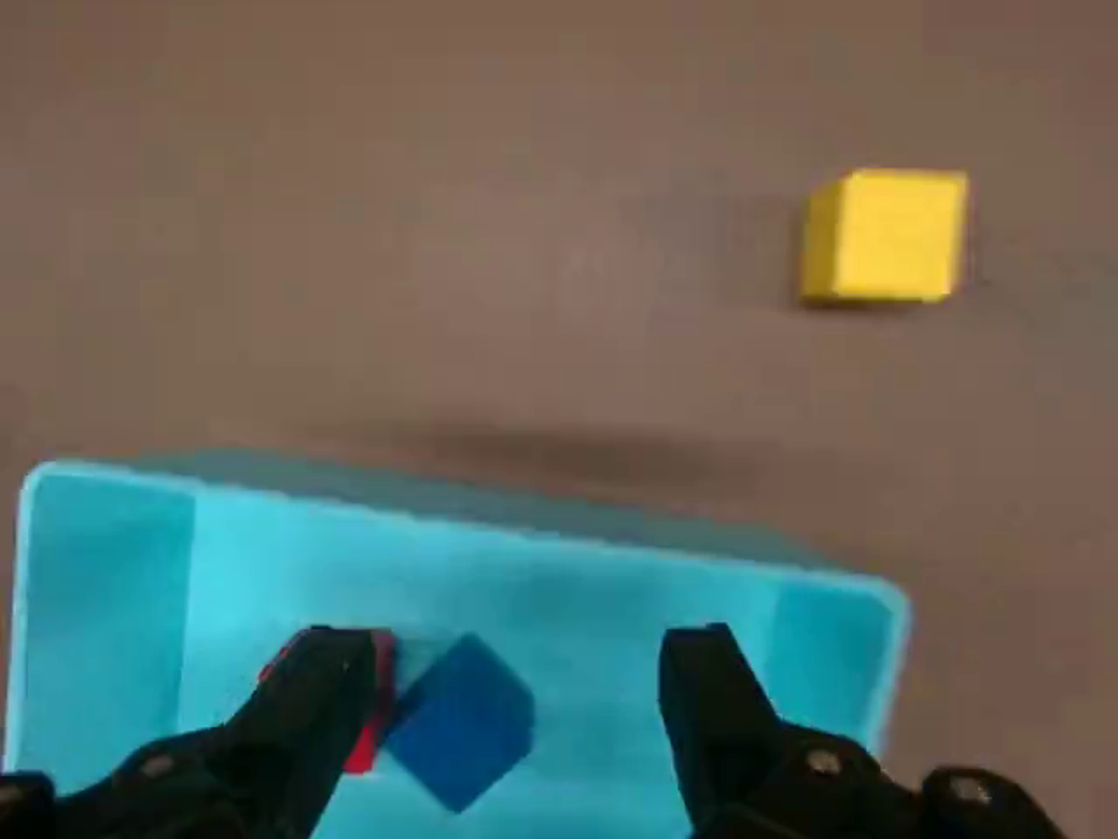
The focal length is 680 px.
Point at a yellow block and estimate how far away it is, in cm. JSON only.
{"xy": [883, 240], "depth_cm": 27.4}
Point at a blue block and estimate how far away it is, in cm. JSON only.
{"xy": [460, 733], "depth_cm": 29.6}
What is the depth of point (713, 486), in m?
0.335
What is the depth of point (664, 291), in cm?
32.4
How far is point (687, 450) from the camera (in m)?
0.333
